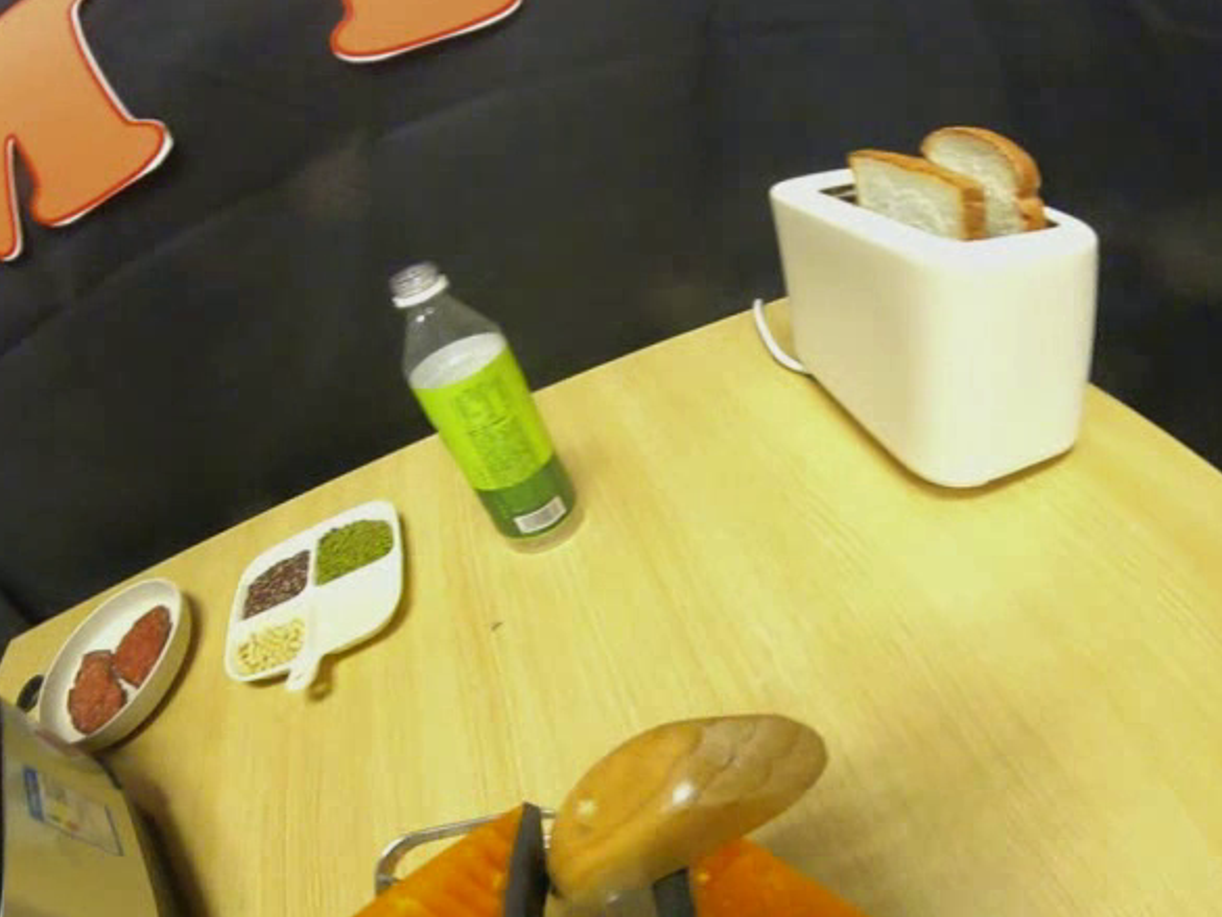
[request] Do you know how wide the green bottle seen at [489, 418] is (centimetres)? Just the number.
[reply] 6.3
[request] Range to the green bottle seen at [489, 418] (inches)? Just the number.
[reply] 15.3
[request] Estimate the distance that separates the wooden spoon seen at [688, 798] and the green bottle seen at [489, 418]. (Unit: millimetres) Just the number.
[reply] 315
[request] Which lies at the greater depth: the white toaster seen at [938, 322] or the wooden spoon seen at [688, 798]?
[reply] white toaster
